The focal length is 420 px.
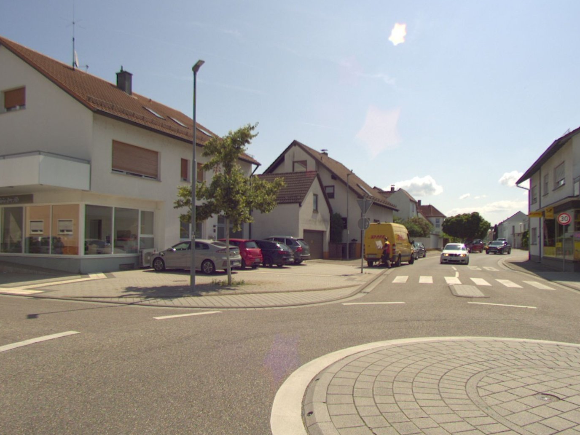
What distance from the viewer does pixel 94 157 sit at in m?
17.7

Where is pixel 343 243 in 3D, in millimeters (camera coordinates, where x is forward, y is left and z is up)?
(36151, -4552, -2217)

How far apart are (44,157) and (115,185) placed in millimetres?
3568

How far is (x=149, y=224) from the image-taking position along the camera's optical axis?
21992 mm

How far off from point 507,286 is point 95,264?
657 inches

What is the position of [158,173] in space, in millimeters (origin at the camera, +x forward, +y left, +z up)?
(21332, 6709, 2178)

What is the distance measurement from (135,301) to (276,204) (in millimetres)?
6218

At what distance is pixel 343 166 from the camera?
1885 inches

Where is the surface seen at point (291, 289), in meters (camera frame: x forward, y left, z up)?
(12.79, -0.06, -2.14)

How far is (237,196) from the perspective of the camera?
525 inches

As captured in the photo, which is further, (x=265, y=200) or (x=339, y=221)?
(x=339, y=221)

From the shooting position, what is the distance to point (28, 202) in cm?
1913

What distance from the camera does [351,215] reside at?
118ft

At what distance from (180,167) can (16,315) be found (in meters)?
15.4

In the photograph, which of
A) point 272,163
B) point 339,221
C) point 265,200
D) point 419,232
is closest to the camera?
point 265,200

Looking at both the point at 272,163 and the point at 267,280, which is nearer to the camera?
the point at 267,280

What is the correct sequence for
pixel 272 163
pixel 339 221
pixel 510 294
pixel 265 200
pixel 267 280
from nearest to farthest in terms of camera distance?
pixel 510 294 → pixel 265 200 → pixel 267 280 → pixel 339 221 → pixel 272 163

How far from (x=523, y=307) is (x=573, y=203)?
15.5 meters

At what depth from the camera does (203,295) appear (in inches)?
446

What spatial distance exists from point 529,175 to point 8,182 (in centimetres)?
3443

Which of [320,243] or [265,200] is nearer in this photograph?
[265,200]

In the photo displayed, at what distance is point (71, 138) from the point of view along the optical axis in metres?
18.2

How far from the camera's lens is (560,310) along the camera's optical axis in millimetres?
9414
